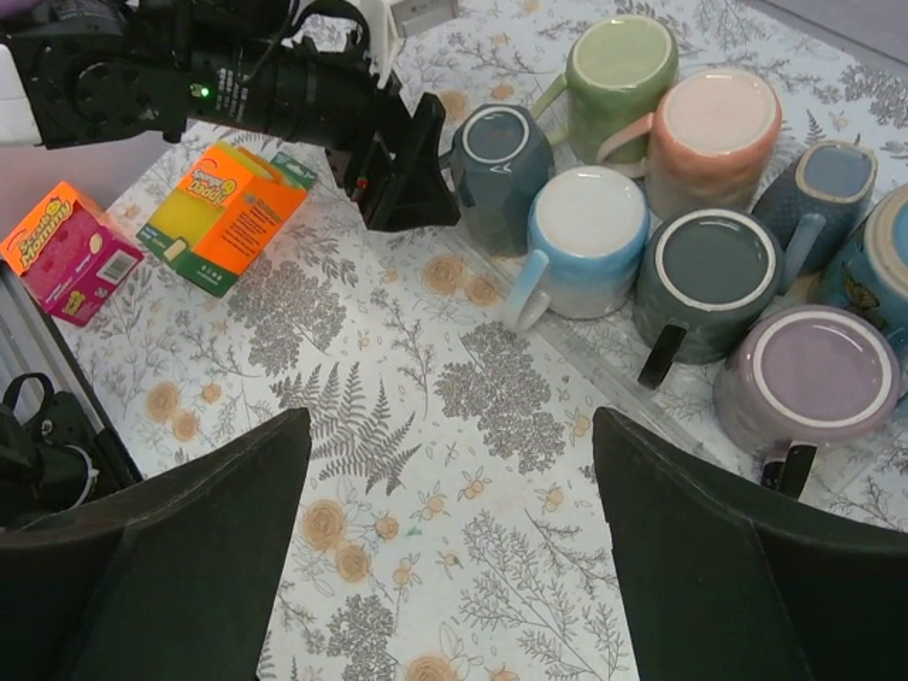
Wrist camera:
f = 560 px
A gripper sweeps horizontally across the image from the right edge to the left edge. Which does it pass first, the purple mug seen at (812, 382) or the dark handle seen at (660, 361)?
The purple mug.
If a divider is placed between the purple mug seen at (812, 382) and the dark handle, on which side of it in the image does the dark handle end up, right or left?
Left.
